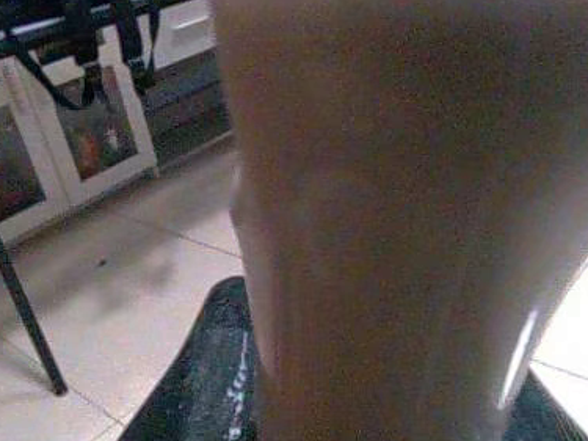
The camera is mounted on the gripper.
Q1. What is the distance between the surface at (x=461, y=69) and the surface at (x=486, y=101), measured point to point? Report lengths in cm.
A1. 0.3

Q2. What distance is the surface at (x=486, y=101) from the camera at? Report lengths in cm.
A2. 4.8

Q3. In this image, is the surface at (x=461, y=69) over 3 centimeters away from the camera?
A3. Yes.

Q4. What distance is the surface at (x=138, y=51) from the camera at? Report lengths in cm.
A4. 101.9

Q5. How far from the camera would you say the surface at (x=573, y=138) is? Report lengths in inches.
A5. 2.0

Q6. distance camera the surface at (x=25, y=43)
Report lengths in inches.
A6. 37.4

